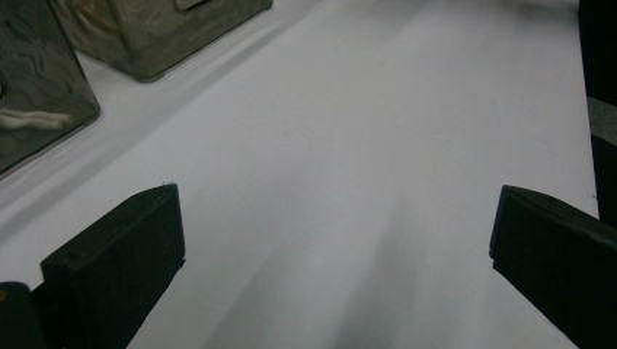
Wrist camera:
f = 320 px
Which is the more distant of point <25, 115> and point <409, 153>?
Point <409, 153>.
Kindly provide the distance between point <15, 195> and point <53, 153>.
Approx. 2.6 centimetres.
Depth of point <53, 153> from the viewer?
Approx. 15.9 centimetres.
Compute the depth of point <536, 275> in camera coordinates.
Approx. 7.3 centimetres.
